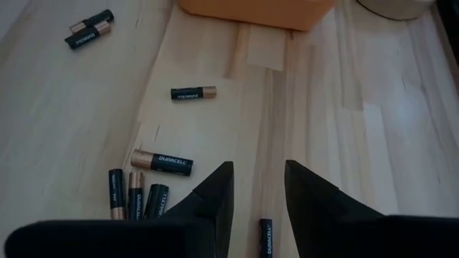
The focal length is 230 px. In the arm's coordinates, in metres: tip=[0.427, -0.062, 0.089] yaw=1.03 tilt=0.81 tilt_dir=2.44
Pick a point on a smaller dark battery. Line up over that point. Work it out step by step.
Smaller dark battery: pixel (155, 208)
Where the gripper would land: (224, 199)
Offset right in the image ≈ -0.053 m
Offset up in the image ≈ -0.009 m
Image right, in the arm's axes = (cos(yaw), sin(yaw)) = (cos(1.03), sin(1.03)) = (0.515, 0.857)
Image up, in the arm's axes = (-sin(yaw), cos(yaw)) = (-0.857, 0.515)
Move = offset right · image right + offset up · image up = -0.053 · (0.515, 0.857) + (-0.009) · (-0.857, 0.515) = (-0.020, -0.050) m
Target = tip + move = (0.427, -0.062) + (-0.020, -0.050) = (0.407, -0.112) m
Distance to move = √((-0.020)² + (-0.050)²) = 0.054 m
Lined up before the move (within 0.02 m)? 0.054 ≥ 0.02, so no
